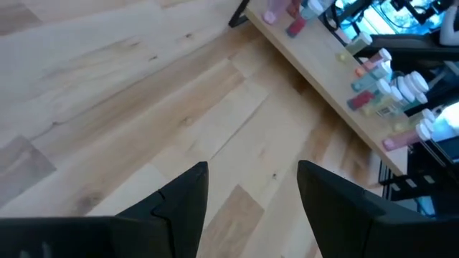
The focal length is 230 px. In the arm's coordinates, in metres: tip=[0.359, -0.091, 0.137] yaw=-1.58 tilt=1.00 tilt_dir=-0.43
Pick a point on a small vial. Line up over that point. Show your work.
Small vial: pixel (412, 136)
Spot straight below the gripper: (160, 218)
Offset right in the picture: about 0.352 m
Offset up in the picture: about 0.139 m
Picture right, in the arm's axes = (cos(yaw), sin(yaw)) = (cos(-1.58), sin(-1.58)) = (-0.009, -1.000)
Picture up, in the arm's axes = (-sin(yaw), cos(yaw)) = (1.000, -0.009)
Move = offset right * picture right + offset up * picture up = 0.352 * (-0.009, -1.000) + 0.139 * (1.000, -0.009) = (0.136, -0.353) m
New position = tip + move = (0.359, -0.091) + (0.136, -0.353) = (0.495, -0.444) m
Distance to move = sqrt(0.136^2 + (-0.353)^2) = 0.378 m
Lined up before moving (within 0.02 m)? 0.378 >= 0.02, so no
